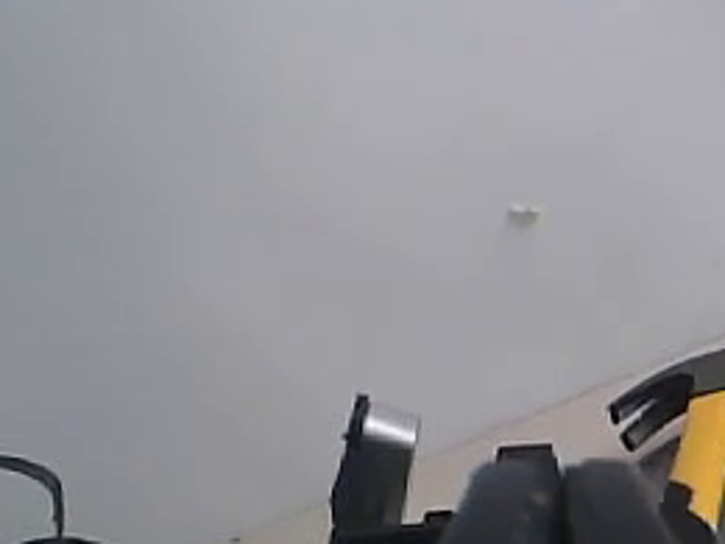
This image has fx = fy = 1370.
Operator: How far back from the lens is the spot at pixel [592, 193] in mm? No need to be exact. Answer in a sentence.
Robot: The spot at pixel [592, 193] sits 734 mm from the camera.
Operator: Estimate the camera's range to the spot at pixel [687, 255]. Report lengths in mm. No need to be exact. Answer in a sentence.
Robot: Relative to the camera, the spot at pixel [687, 255] sits at a depth of 736 mm.
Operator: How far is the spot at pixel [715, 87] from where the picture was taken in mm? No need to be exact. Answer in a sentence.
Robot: The photo places the spot at pixel [715, 87] at a depth of 674 mm.
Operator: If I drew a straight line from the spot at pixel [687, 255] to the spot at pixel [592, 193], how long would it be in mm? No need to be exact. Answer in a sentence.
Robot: The real-world distance between the spot at pixel [687, 255] and the spot at pixel [592, 193] is approximately 62 mm.
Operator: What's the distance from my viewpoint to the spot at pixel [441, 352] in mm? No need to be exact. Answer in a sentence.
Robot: The distance from the camera to the spot at pixel [441, 352] comes out to 836 mm.
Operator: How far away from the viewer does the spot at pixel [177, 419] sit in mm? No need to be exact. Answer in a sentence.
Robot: From the viewpoint of this photo, the spot at pixel [177, 419] is 946 mm away.
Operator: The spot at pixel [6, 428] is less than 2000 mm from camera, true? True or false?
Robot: true
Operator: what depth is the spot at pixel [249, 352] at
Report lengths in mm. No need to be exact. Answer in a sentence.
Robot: Looking through the camera, the spot at pixel [249, 352] is about 889 mm away.
